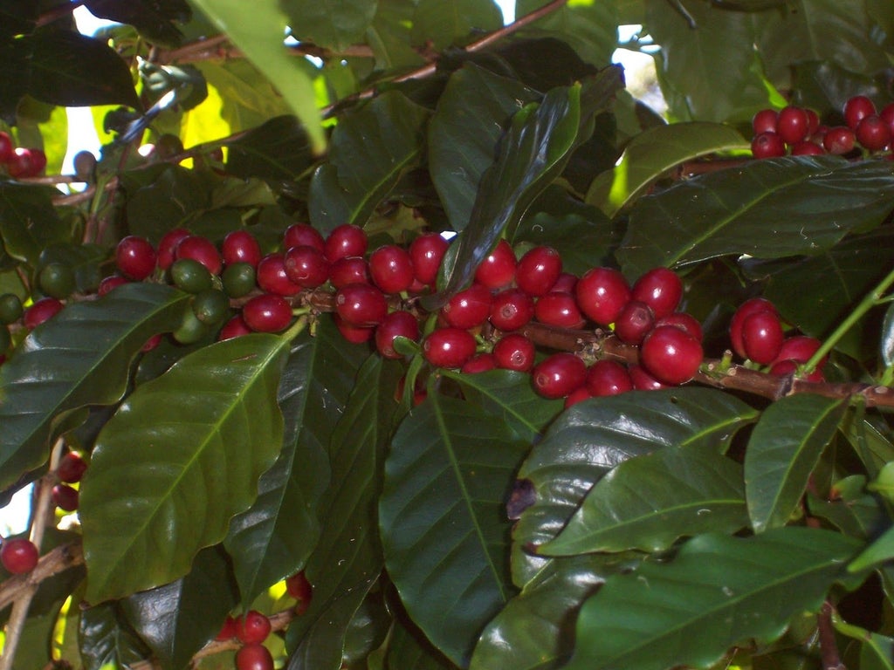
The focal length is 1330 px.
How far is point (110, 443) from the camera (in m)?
0.342
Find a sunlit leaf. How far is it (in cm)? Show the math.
Pixel: (181, 462)
Edges: (89, 599), (269, 337)
Size in pixels = √((269 − 89)² + (599 − 337)²) = 318 px
Physical size ≈ 8.2 cm
Distance = focal length × physical size ÷ size in pixels = 1330 × 8.2 ÷ 318 = 34.3 cm
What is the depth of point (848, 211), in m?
0.345
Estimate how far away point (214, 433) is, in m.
0.351
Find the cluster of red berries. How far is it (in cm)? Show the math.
Pixel: (772, 340)
Edges: (733, 314), (824, 379)
Size in pixels = √((824 − 733)² + (379 − 314)²) = 112 px
Physical size ≈ 2.6 cm
Distance = focal length × physical size ÷ size in pixels = 1330 × 2.6 ÷ 112 = 30.9 cm
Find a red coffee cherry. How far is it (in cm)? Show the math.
Pixel: (741, 318)
Edges: (732, 349), (759, 297)
Size in pixels = √((759 − 732)² + (349 − 297)²) = 59 px
Physical size ≈ 1.4 cm
Distance = focal length × physical size ÷ size in pixels = 1330 × 1.4 ÷ 59 = 31.6 cm
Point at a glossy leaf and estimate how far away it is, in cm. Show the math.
Pixel: (297, 464)
Edges: (249, 604), (334, 328)
Size in pixels = √((334 − 249)² + (604 − 328)²) = 289 px
Physical size ≈ 8.0 cm
Distance = focal length × physical size ÷ size in pixels = 1330 × 8.0 ÷ 289 = 36.8 cm
